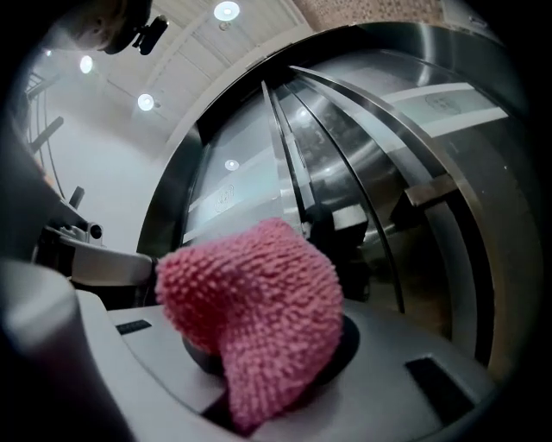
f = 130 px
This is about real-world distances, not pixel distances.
Measure the straight-line distance from the spot at pixel (353, 137) to the spot at pixel (186, 158).
=> 1174 mm
Estimate depth: the spot at pixel (268, 201).
=> 361 mm
Camera distance of the spot at pixel (172, 127)?
=> 3273 mm
Check if the spot at pixel (238, 167) is closer to camera than the spot at pixel (315, 192).
=> no
In this image, which is closer: the spot at pixel (353, 137) or the spot at pixel (186, 158)?
=> the spot at pixel (353, 137)
Can you measure the spot at pixel (172, 127) to the spot at pixel (369, 279)?
=> 5898 mm
Compute the depth of the spot at pixel (369, 279) in camera coordinates.
=> 170 mm
